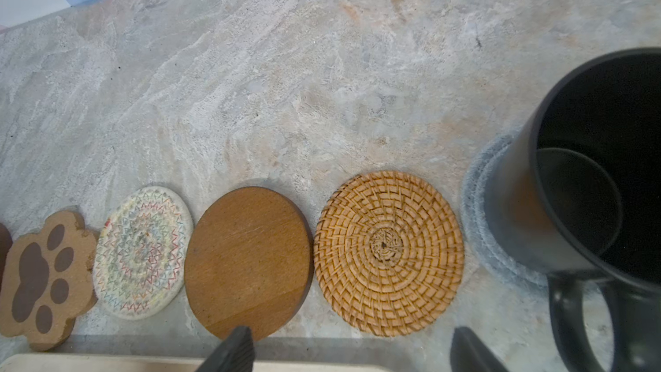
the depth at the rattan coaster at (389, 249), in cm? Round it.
21 cm
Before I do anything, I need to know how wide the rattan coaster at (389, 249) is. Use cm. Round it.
10 cm
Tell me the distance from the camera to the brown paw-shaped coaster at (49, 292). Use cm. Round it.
28 cm
